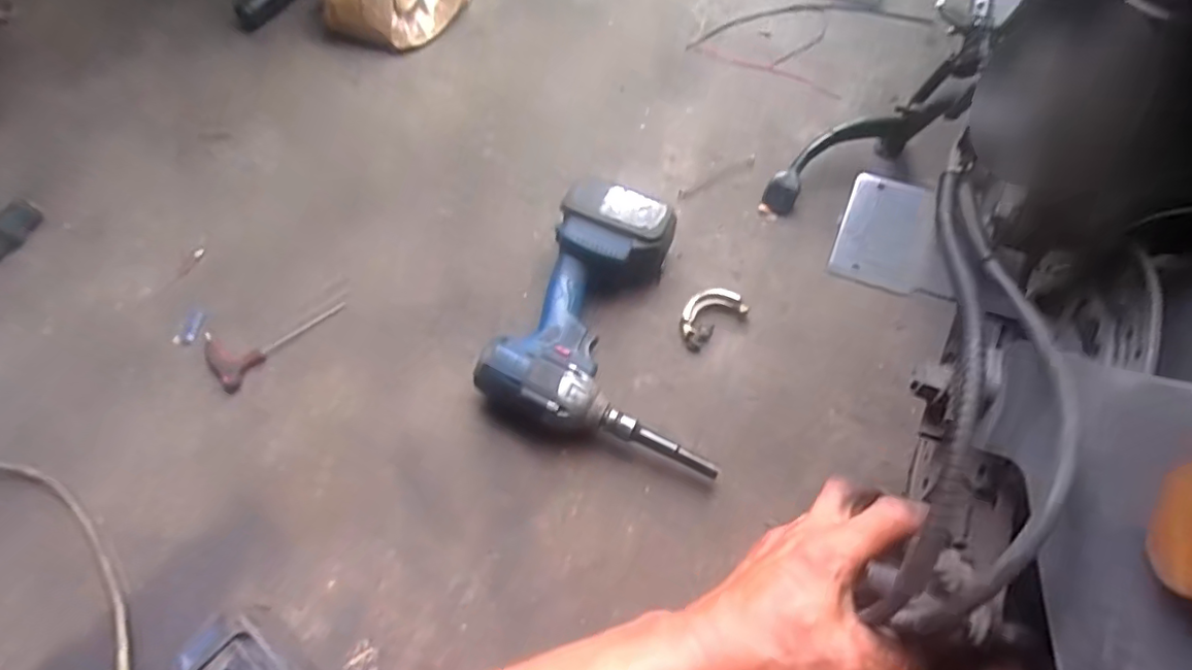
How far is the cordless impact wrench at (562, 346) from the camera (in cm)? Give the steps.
Edges: (575, 184), (714, 478)
True size across the view ~ 31.2 cm
Size in the image = sqrt((714 - 575)**2 + (478 - 184)**2) = 325 px
Focal length ~ 610 px
Distance = focal length * true size / size in the image = 610 * 31.2 / 325 = 58.6 cm
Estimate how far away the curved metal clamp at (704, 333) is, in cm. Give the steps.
Edges: (681, 339), (742, 297)
True size across the view ~ 7.5 cm
Size in the image = sqrt((742 - 681)**2 + (339 - 297)**2) = 74 px
Distance = focal length * true size / size in the image = 610 * 7.5 / 74 = 61.8 cm
